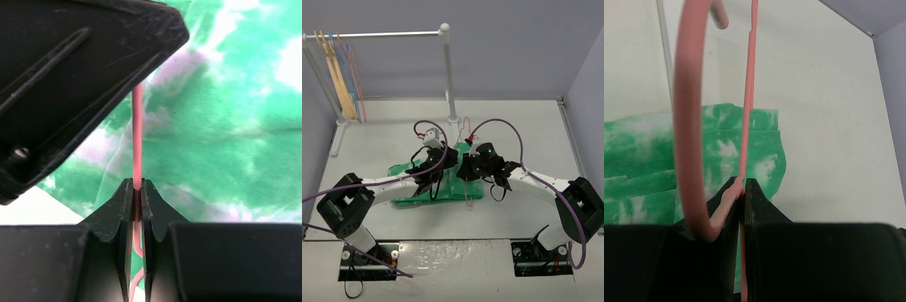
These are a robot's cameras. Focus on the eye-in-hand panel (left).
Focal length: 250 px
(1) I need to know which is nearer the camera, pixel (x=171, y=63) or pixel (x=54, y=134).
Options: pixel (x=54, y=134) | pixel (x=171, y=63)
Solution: pixel (x=54, y=134)
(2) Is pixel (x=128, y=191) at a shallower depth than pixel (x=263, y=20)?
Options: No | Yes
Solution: Yes
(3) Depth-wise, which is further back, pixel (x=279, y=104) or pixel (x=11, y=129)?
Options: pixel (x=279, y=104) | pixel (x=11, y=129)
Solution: pixel (x=279, y=104)
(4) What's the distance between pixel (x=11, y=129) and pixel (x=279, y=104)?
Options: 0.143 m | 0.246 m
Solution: 0.143 m
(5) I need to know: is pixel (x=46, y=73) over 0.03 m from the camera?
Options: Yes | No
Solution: Yes
